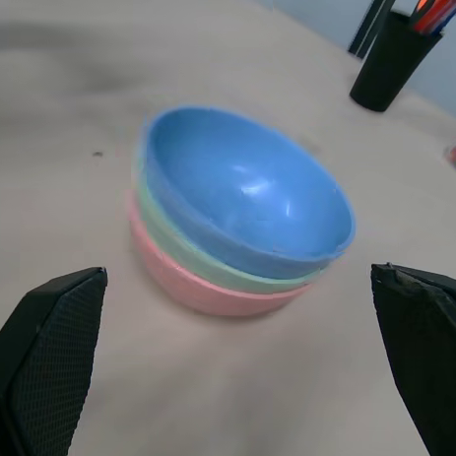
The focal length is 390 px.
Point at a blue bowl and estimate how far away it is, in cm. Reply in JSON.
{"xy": [243, 191], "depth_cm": 30.5}
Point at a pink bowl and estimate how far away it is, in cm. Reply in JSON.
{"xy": [191, 287], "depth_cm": 22.5}
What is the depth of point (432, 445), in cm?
7.3
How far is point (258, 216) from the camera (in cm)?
30.0
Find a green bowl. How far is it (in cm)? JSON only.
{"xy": [191, 252], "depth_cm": 21.0}
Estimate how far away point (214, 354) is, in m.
0.24
